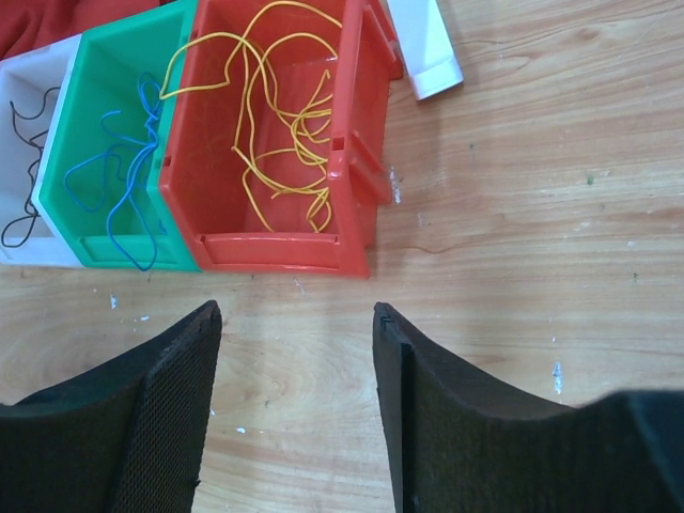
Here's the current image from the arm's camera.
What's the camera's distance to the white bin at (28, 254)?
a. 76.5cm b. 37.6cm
b
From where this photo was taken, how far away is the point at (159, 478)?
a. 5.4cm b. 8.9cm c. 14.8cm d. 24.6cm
b
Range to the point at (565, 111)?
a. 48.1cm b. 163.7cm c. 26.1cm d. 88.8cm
c
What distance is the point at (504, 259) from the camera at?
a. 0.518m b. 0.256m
b
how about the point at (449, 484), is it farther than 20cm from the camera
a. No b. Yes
a
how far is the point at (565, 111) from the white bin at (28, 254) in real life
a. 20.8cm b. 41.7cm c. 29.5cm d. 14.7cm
b
